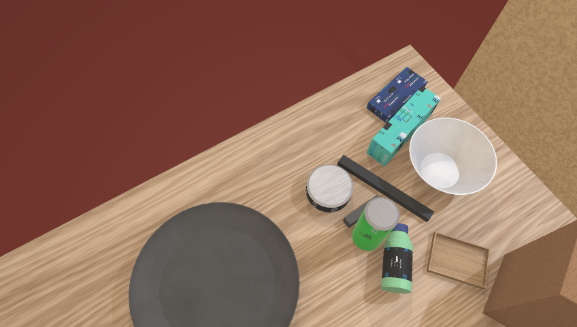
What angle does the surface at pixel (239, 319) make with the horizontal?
0 degrees

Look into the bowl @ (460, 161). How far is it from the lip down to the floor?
6.7 cm

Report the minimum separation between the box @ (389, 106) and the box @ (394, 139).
0.6 cm

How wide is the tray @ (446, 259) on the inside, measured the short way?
6.6 cm

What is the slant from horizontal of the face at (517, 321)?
90 degrees

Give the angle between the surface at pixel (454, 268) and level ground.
0 degrees

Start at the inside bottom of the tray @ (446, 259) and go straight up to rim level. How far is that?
0.9 cm

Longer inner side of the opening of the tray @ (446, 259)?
9.2 cm

